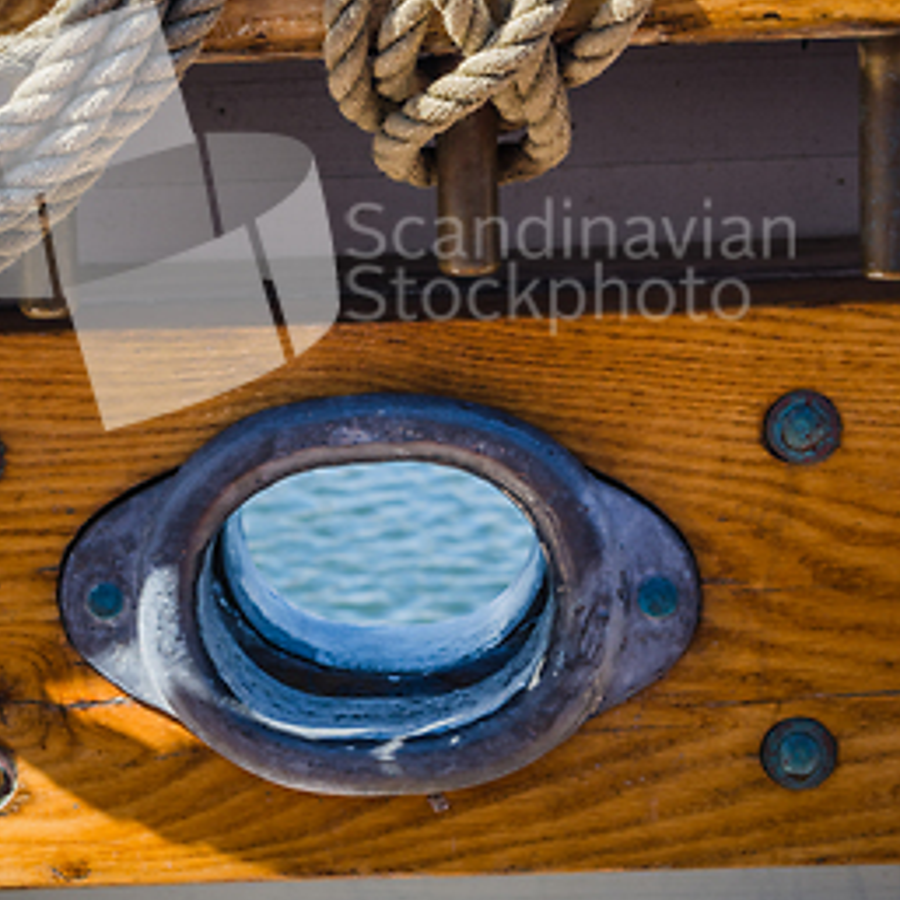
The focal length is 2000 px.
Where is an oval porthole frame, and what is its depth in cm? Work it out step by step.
Location: (320, 737)
Endpoints: (61, 604), (698, 604)
Size in the image = 698 − 61 = 637 px
Real size ≈ 32.4 cm
Depth = focal length × real size ÷ size in the image = 2000 × 32.4 ÷ 637 = 101.7 cm
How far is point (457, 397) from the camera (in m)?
1.03
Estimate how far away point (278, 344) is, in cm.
103.3
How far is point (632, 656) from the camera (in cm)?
103.4
